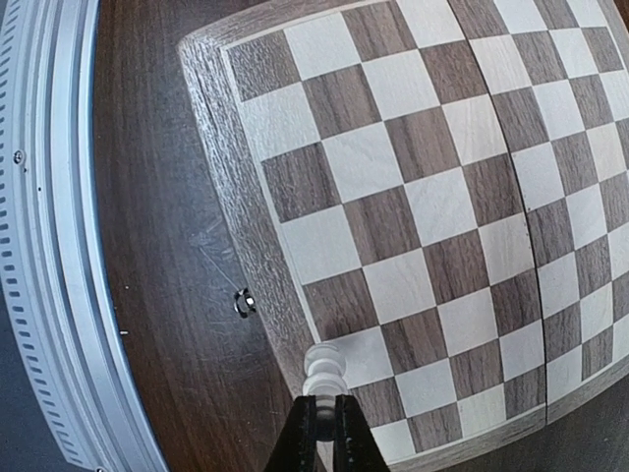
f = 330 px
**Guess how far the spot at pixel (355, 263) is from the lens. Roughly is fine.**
About 0.15 meters

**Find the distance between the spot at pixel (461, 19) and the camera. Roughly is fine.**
About 0.14 meters

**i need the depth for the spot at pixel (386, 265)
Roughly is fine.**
About 0.15 meters

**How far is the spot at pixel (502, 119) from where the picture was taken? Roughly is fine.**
About 0.14 meters

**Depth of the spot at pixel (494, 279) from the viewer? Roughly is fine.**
About 0.15 meters

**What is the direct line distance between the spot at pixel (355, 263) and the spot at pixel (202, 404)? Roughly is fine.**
About 0.14 meters

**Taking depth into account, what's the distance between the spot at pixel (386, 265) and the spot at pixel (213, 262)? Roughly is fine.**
About 0.10 meters

